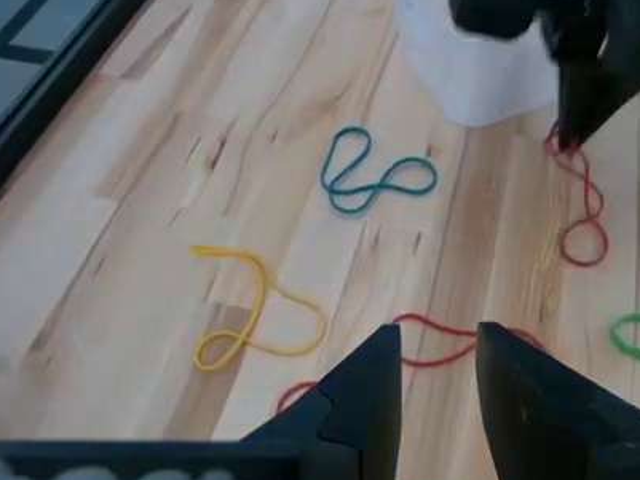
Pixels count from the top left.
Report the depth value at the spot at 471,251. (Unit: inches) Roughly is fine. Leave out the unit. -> 13
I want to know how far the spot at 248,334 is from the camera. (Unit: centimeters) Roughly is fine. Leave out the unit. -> 32
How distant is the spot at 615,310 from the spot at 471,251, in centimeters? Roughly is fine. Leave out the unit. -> 9
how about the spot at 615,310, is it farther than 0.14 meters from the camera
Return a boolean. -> true
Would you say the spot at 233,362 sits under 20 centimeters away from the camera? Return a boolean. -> false
